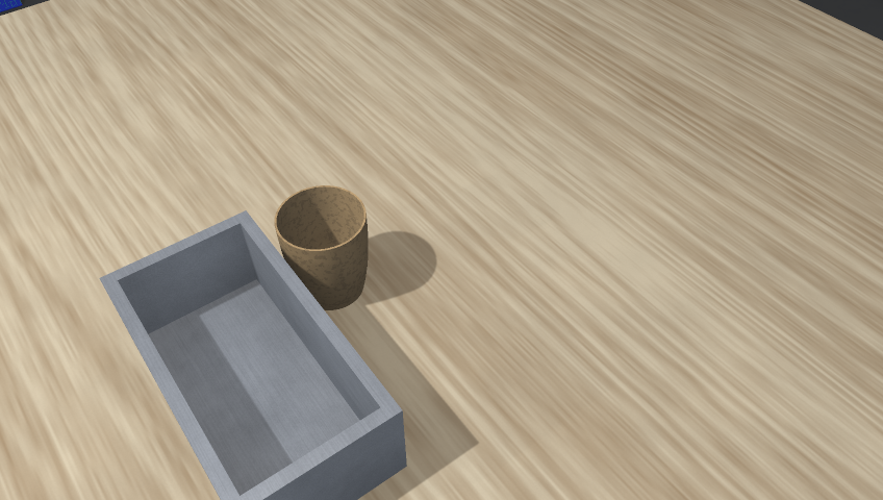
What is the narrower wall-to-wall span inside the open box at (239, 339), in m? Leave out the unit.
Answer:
0.07
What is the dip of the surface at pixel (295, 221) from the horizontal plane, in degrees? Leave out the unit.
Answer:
87
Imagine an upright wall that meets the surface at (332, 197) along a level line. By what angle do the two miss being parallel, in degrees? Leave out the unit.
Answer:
1
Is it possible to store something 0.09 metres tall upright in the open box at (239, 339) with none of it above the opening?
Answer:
no
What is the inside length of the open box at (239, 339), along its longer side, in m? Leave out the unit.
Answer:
0.14
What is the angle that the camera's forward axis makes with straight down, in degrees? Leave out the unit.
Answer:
42
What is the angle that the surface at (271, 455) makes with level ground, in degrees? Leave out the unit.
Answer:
0
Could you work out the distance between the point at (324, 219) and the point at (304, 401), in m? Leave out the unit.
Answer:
0.11
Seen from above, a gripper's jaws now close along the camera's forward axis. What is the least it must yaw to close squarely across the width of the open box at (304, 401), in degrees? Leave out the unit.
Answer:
54
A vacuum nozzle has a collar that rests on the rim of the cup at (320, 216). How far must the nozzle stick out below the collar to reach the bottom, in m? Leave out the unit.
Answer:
0.05
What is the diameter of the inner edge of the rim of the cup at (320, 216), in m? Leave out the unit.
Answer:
0.05
